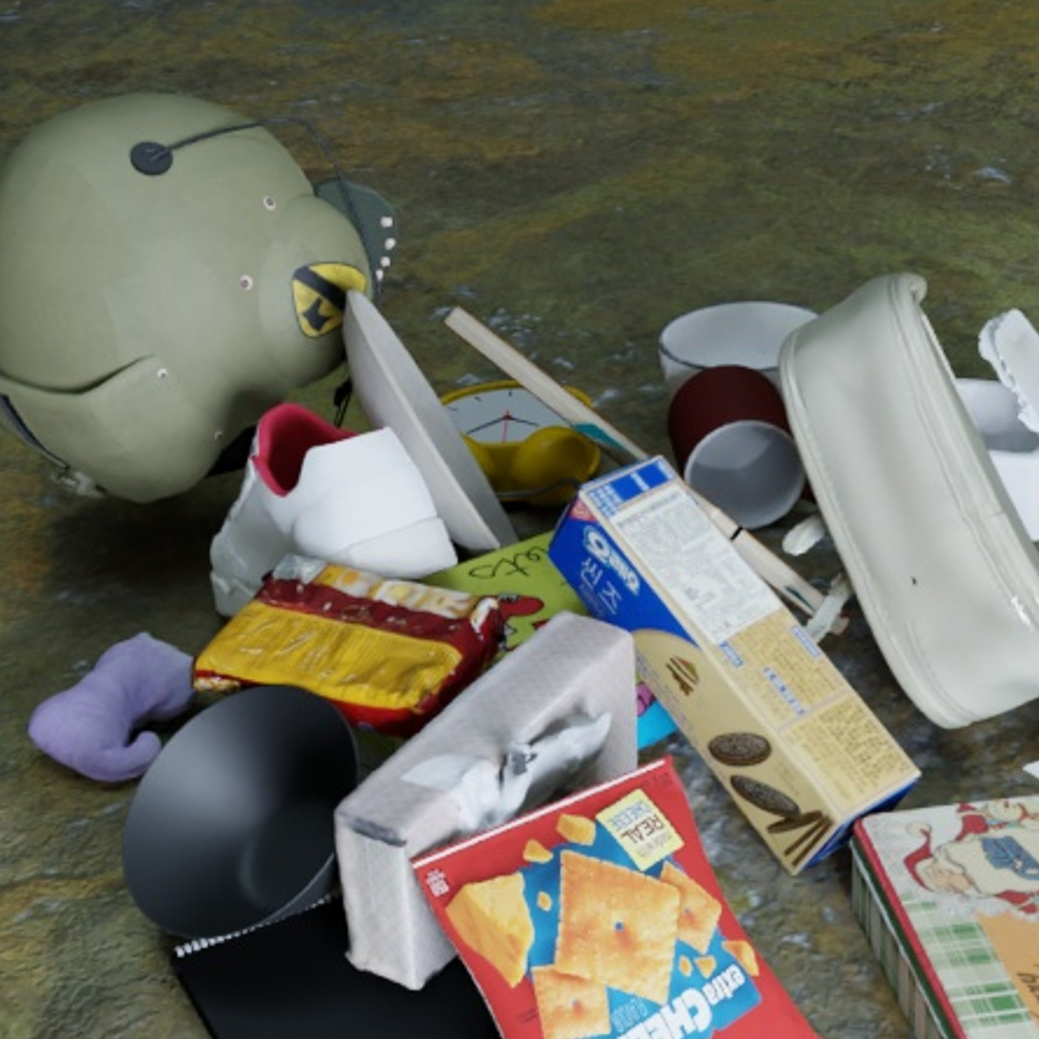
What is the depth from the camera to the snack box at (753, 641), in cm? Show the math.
Edges: (588, 481), (853, 822)
Physical size across the view ≈ 20.6 cm
Size in pixels = sqrt((853 - 588)^2 + (822 - 481)^2) = 432 px
Focal length ≈ 2140 px
Depth = focal length * physical size / size in pixels = 2140 * 20.6 / 432 = 102.0 cm
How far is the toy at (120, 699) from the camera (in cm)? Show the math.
Edges: (155, 638), (72, 770)
Physical size across the view ≈ 8.3 cm
Size in pixels = sqrt((155 - 72)^2 + (770 - 638)^2) = 156 px
Depth = focal length * physical size / size in pixels = 2140 * 8.3 / 156 = 113.9 cm
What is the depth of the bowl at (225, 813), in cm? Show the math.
Edges: (239, 690), (239, 933)
Physical size across the view ≈ 11.0 cm
Size in pixels = 933 - 690 = 243 px
Depth = focal length * physical size / size in pixels = 2140 * 11.0 / 243 = 96.9 cm
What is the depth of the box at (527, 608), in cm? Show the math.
Edges: (506, 548), (641, 751)
Physical size across the view ≈ 12.5 cm
Size in pixels = sqrt((641 - 506)^2 + (751 - 548)^2) = 244 px
Depth = focal length * physical size / size in pixels = 2140 * 12.5 / 244 = 109.6 cm
